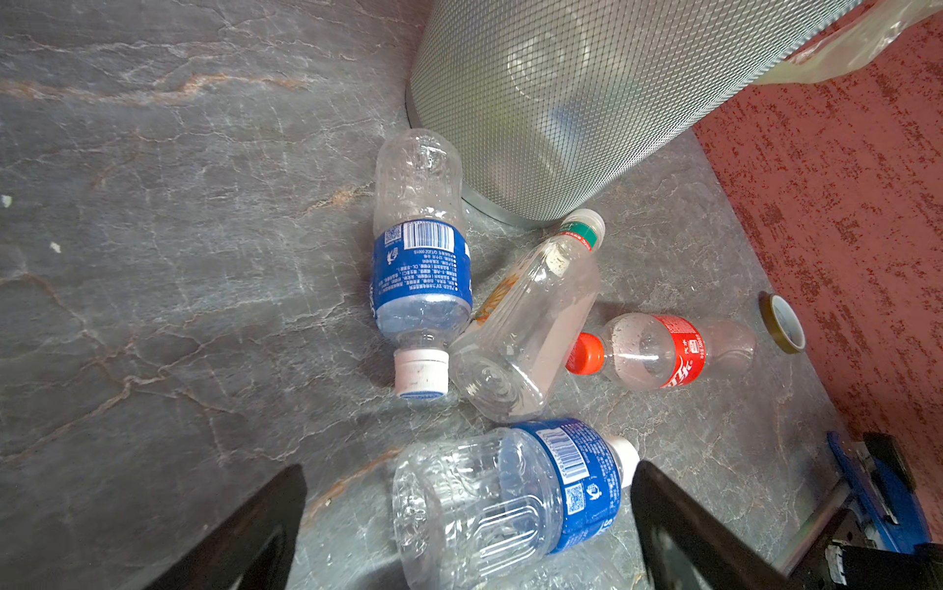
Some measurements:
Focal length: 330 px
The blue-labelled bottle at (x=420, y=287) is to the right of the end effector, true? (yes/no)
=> No.
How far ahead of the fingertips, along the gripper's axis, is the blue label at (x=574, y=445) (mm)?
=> About 72 millimeters.
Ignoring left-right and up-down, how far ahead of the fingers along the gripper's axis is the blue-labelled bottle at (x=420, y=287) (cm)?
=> About 10.1 centimeters.
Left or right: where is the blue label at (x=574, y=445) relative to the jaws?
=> Right.
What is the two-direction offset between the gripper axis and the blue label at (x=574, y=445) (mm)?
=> Right 63 millimeters, down 71 millimeters.
